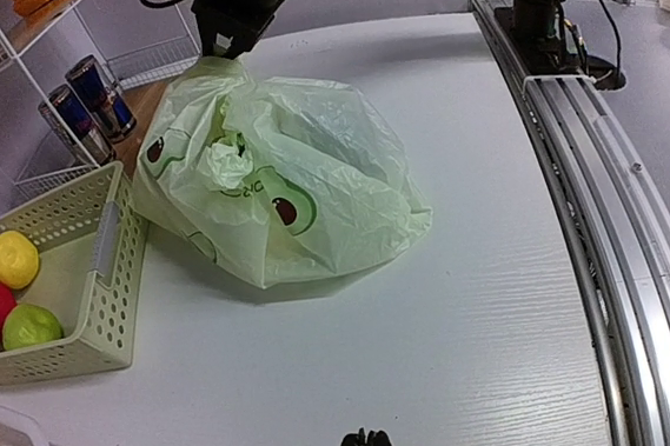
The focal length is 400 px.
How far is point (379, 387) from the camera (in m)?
0.29
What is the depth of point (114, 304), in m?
0.30
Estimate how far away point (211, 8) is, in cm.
27.7
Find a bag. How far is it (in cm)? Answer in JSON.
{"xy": [278, 173], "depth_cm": 27.9}
